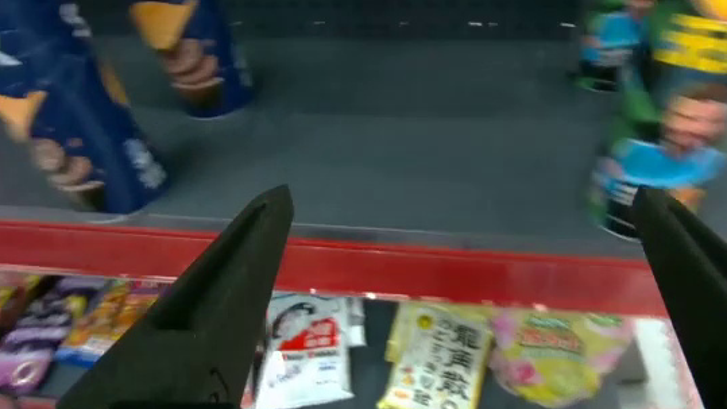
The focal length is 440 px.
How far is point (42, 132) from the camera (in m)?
0.263
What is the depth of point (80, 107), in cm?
26.1
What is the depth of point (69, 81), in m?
0.253
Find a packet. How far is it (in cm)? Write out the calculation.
Position in the image: (437, 370)
Edges: (399, 358), (482, 379)
Size in pixels = √((482 − 399)² + (379 − 358)²) = 86 px
Real size ≈ 12.6 cm
Depth = focal length × real size ÷ size in pixels = 440 × 12.6 ÷ 86 = 64.5 cm
